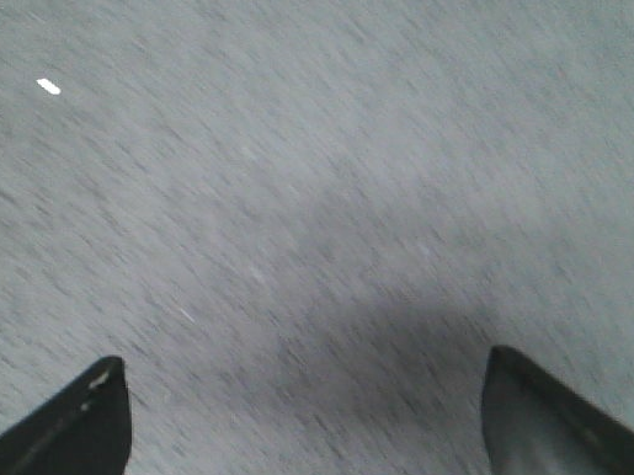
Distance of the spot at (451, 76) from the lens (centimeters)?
about 34 cm
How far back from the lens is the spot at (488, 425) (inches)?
about 4 in
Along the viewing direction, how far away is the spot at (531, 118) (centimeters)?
about 34 cm
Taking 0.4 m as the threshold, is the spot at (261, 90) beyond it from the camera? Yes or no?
no
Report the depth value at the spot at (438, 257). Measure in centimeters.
about 31 cm
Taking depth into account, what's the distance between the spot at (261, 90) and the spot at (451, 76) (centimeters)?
about 11 cm
